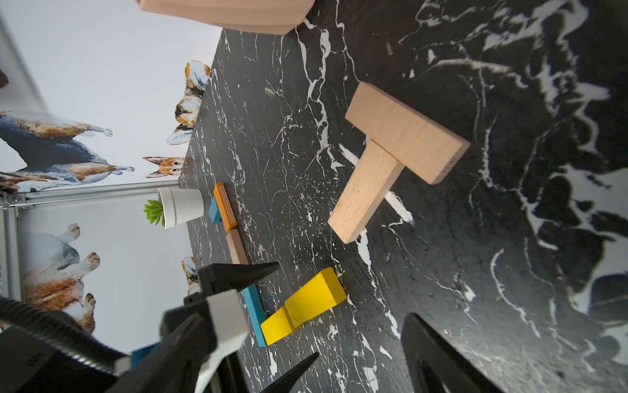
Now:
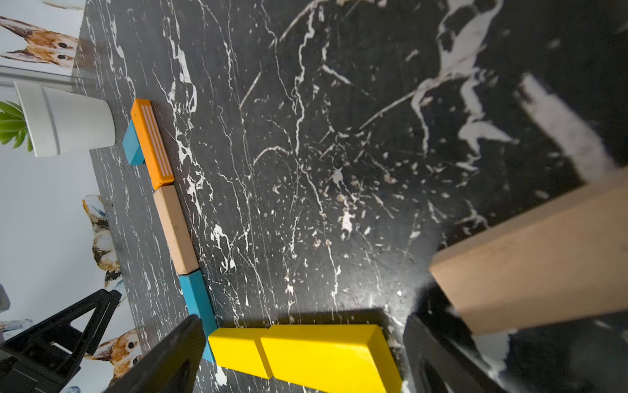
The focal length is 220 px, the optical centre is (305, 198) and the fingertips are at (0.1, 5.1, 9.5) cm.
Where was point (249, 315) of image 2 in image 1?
[281, 299]
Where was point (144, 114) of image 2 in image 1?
[220, 191]
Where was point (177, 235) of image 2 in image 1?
[240, 258]
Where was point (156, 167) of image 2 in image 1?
[227, 219]
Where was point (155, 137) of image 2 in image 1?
[226, 202]
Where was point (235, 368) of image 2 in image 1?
[276, 339]
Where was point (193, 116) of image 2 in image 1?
[244, 185]
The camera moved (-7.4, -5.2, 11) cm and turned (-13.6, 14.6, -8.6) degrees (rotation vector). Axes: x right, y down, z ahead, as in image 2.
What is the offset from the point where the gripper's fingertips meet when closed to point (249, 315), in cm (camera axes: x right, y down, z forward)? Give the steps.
Match in image 1: (281, 299)
Lens distortion: small
Without the rotation = (281, 299) rotated by (13.6, -14.6, 8.6) degrees = (214, 237)
Parallax in y = 237 − 315 = -78 px
Pixels from centre = 237 − 198 = 39 px
Depth = (focal length × move down − pixels from centre × move ahead) / parallax = (220 × (-5.2) − 39 × 11) / (-78) = (-1144 − 429) / (-78) = -1573 / (-78) = 20.2 cm
Right of the camera ≈ -5.1 cm
Down from the camera ≈ 9.9 cm
Offset = (right, down, depth) − fingertips = (-5.1, 9.9, 20.2) − (0.1, 5.1, 9.5) = (-5.2, 4.8, 10.7) cm
Is that point where the fingertips would close? no
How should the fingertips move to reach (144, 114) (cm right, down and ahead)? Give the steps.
Match in image 1: (220, 191)
Lens distortion: small
Without the rotation = (220, 191) rotated by (13.6, -14.6, 8.6) degrees = (147, 112)
Parallax in x = 147 − 144 = 3 px, too small to triangulate
Depth by eye ≈ 23.6 cm
Right of the camera ≈ -17.2 cm
Down from the camera ≈ -8.5 cm
Offset = (right, down, depth) − fingertips = (-17.2, -8.5, 23.6) − (0.1, 5.1, 9.5) = (-17.3, -13.6, 14.1) cm
Is that point where the fingertips would close? no
